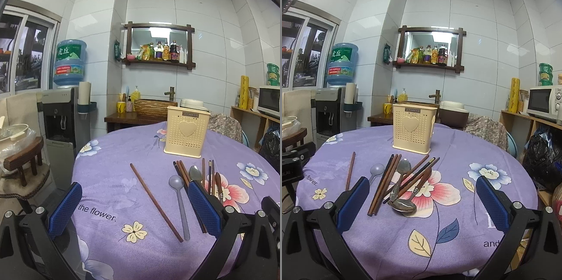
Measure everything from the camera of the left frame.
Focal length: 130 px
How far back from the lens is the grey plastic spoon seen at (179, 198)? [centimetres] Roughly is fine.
24 cm
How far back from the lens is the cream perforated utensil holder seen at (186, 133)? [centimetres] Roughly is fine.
40 cm
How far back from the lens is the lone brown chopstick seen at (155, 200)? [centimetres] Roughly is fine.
24 cm
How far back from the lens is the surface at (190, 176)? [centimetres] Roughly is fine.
31 cm
